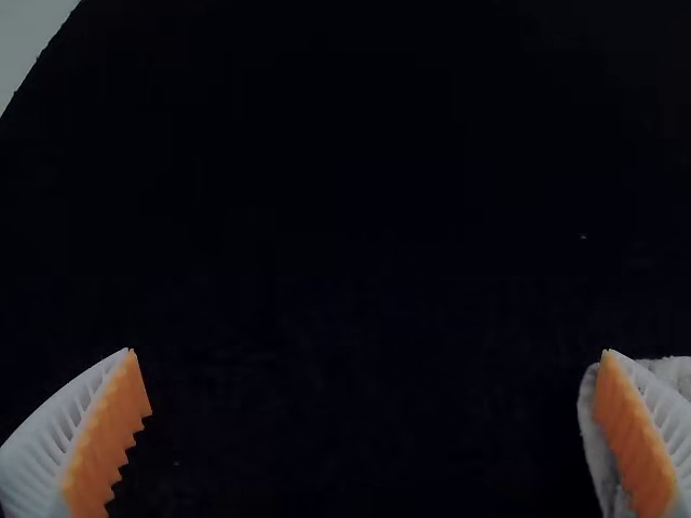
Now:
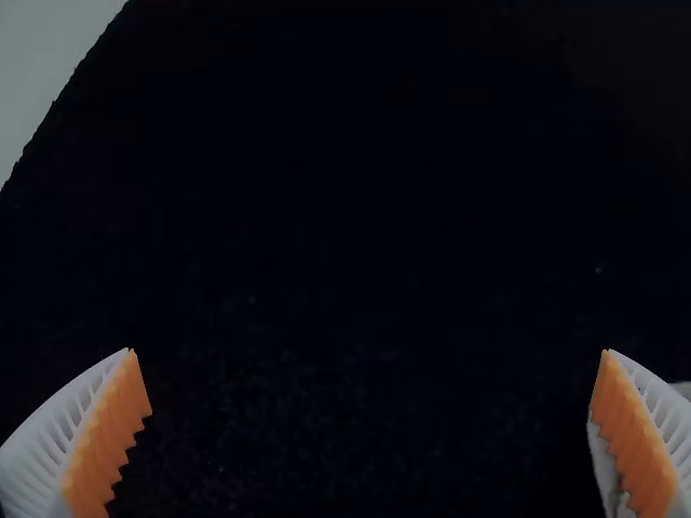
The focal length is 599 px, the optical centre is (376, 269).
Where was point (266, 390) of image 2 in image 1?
[220, 380]
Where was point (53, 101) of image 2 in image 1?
[15, 93]
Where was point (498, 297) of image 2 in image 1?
[471, 270]
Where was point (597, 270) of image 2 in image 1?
[581, 237]
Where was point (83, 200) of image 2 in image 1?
[38, 190]
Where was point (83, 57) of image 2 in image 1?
[45, 46]
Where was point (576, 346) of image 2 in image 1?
[559, 321]
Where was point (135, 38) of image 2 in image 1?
[94, 23]
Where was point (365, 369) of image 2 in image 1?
[326, 354]
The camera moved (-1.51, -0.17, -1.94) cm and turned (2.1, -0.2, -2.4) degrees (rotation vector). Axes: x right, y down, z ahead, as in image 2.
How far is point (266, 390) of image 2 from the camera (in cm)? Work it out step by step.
In image 1: (220, 380)
Lens distortion: too large to triangulate
Estimated depth ≈ 22.8 cm
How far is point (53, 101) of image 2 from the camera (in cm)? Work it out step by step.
In image 1: (15, 93)
Lens distortion: too large to triangulate
Estimated depth ≈ 30.3 cm
